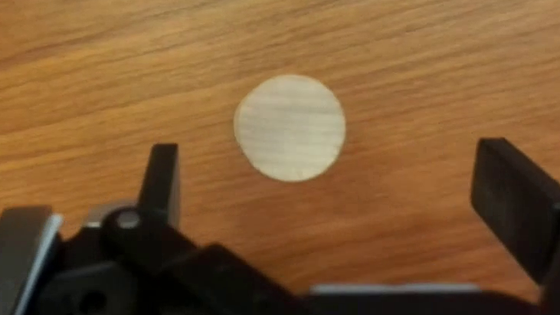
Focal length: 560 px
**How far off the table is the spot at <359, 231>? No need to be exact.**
approximately 0 cm

